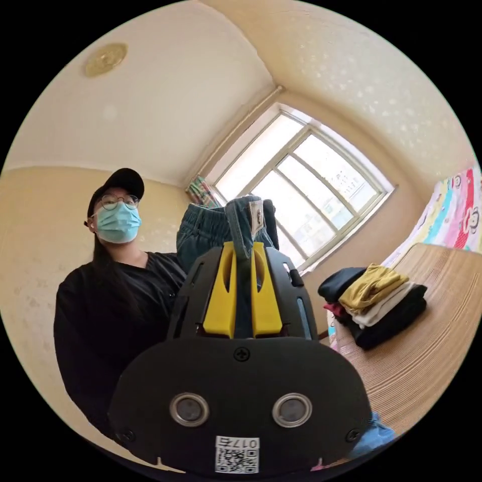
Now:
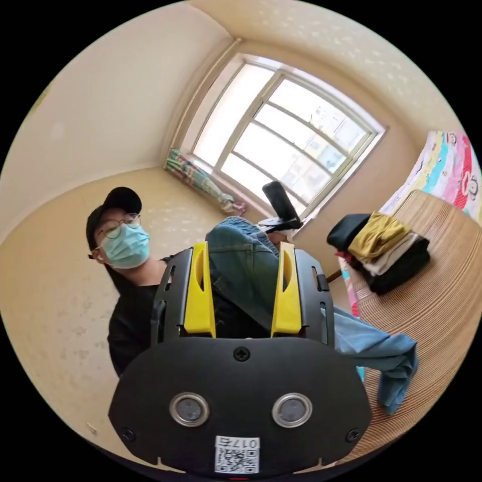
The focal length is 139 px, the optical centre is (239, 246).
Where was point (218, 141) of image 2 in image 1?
[239, 180]
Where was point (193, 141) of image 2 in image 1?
[218, 175]
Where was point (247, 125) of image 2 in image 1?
[269, 172]
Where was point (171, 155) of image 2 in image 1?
[196, 181]
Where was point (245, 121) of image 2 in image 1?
[268, 167]
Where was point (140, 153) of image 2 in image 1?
[171, 169]
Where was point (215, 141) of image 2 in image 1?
[237, 180]
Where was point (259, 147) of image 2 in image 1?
[273, 194]
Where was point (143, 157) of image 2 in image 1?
[172, 174]
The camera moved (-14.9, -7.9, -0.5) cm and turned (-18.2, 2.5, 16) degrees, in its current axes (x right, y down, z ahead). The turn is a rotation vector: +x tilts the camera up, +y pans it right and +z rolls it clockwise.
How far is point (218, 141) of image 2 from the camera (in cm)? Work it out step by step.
In image 1: (239, 180)
Lens distortion: too large to triangulate
Estimated depth ≈ 169.6 cm
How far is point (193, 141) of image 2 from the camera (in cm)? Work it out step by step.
In image 1: (218, 175)
Lens distortion: too large to triangulate
Estimated depth ≈ 178.7 cm
